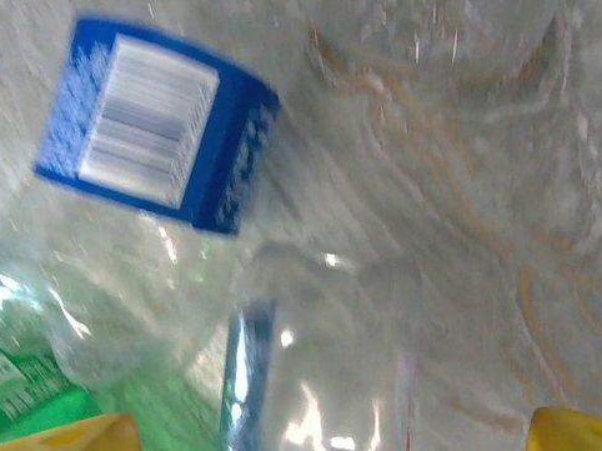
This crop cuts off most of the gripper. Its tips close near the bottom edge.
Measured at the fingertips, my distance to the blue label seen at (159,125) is 3.1 in.
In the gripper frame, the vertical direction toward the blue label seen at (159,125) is up.
